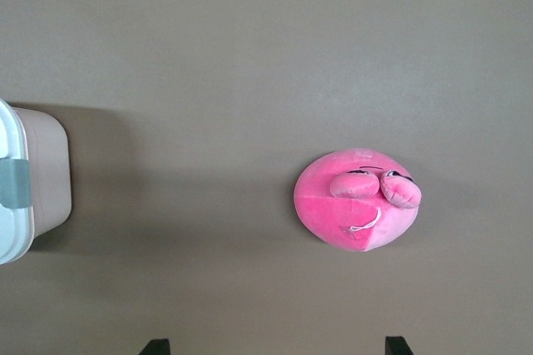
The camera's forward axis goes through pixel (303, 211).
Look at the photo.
[request] Tell me the coordinates of the hot-pink plush toy in the camera's frame of reference, where the axes are x right, y forward, z up, in cm.
[reply] (6.8, 44.9, 1.6)
[request] quick one: x, y, z of the lid from the camera in cm? axes x right, y forward, z up.
[reply] (-37.0, 46.4, 3.5)
